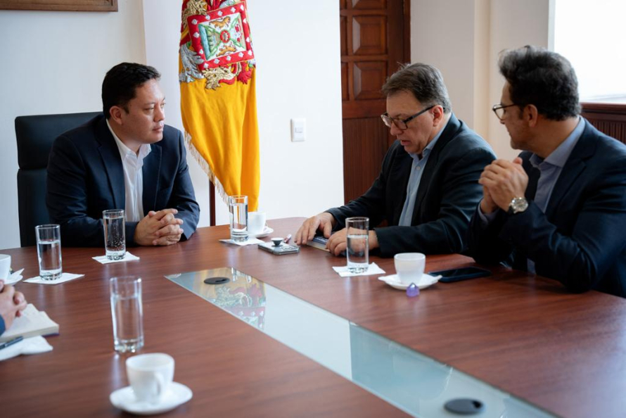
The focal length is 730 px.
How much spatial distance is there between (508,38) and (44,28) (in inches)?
104

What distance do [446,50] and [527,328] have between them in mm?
3622

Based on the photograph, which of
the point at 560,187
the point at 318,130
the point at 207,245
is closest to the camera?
the point at 560,187

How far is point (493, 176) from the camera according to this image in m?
1.85

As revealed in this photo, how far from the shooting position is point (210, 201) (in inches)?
153

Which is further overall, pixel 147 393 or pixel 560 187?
pixel 560 187

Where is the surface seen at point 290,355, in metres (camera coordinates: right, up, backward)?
(-0.04, -0.27, -1.33)

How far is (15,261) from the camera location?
7.31 feet

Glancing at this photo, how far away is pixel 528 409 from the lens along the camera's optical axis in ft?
3.52

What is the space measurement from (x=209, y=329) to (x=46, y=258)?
673 millimetres

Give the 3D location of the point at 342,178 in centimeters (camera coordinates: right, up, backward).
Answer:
(18, 19, -443)

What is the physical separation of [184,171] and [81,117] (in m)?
0.51

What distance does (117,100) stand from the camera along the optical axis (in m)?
2.73

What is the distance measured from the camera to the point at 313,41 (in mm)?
4180

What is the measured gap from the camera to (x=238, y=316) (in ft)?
5.25

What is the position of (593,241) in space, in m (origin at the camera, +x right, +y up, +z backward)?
(0.67, -0.08, -1.72)

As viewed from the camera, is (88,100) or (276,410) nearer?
(276,410)

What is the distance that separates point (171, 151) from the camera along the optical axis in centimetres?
282

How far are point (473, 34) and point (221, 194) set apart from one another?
1.93 m

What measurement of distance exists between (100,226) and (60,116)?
71 cm

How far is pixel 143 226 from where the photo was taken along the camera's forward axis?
239 cm

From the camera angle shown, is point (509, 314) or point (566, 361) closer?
point (566, 361)

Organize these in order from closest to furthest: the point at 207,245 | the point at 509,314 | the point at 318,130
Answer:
the point at 509,314 → the point at 207,245 → the point at 318,130
